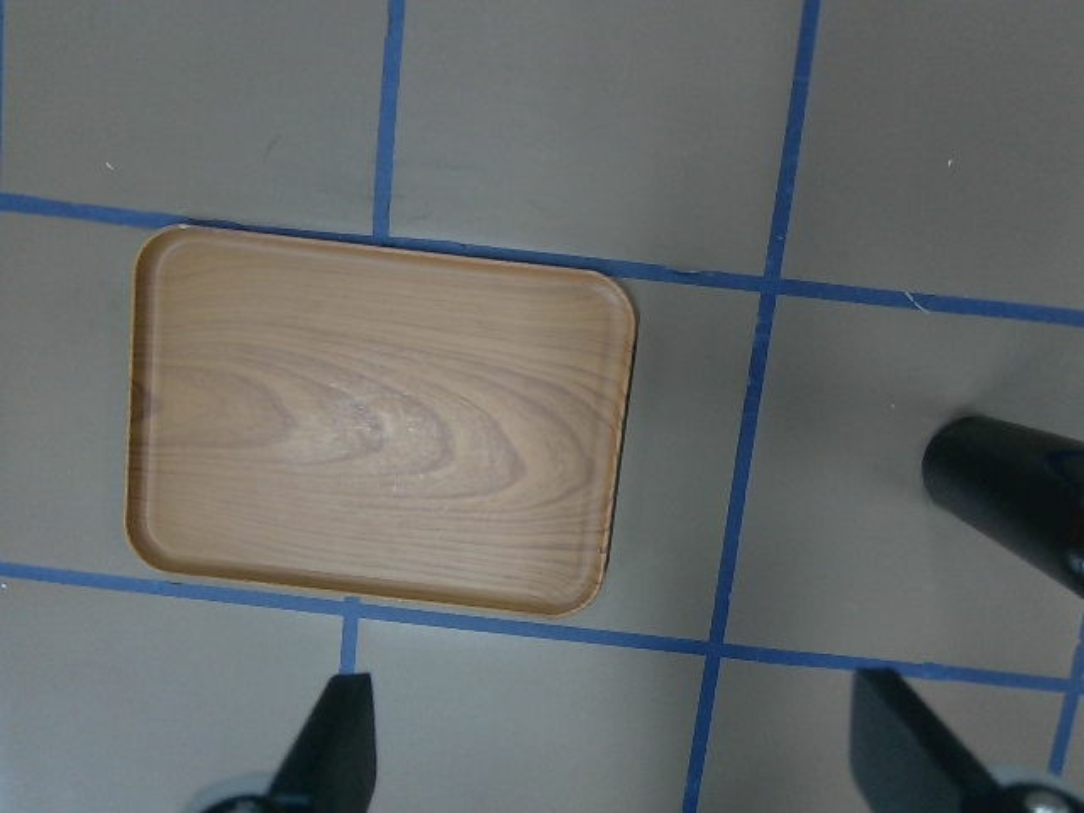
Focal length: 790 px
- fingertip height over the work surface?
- 349 millimetres.
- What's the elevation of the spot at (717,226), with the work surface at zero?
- 0 millimetres.
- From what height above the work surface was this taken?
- 498 millimetres.
